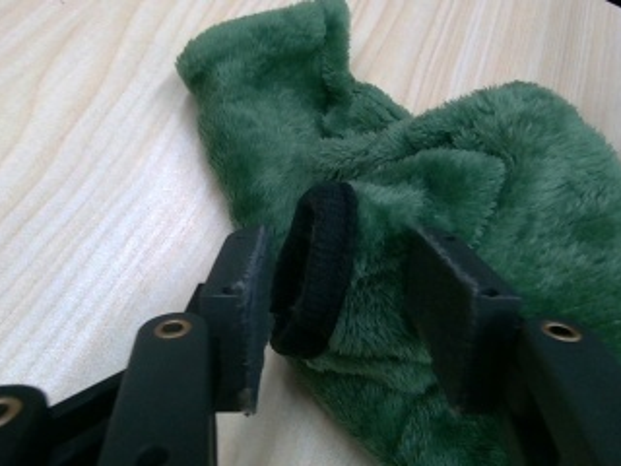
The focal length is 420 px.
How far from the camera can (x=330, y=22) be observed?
0.182m

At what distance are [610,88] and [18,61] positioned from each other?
0.312 m

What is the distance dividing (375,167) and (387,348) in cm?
5.2

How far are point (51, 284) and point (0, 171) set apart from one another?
5.0 cm

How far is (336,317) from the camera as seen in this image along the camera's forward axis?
0.318 ft

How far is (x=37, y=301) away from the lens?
13.8 cm

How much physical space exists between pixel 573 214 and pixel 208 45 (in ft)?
0.486

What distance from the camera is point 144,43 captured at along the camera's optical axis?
191 mm

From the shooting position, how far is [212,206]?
0.165 meters

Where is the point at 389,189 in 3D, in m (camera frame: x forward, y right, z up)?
(0.107, 0.020, 0.011)

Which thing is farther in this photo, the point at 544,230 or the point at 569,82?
the point at 569,82

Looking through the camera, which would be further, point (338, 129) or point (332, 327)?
point (338, 129)

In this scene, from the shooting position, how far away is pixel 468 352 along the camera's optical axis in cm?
7.4

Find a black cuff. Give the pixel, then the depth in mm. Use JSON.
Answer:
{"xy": [313, 266], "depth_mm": 95}

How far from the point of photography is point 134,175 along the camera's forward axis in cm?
16.3

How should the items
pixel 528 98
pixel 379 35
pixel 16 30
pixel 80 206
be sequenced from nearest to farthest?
pixel 528 98 < pixel 80 206 < pixel 16 30 < pixel 379 35

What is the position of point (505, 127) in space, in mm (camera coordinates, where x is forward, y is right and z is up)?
(121, 56, 30)

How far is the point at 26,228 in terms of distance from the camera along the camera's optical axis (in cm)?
14.6
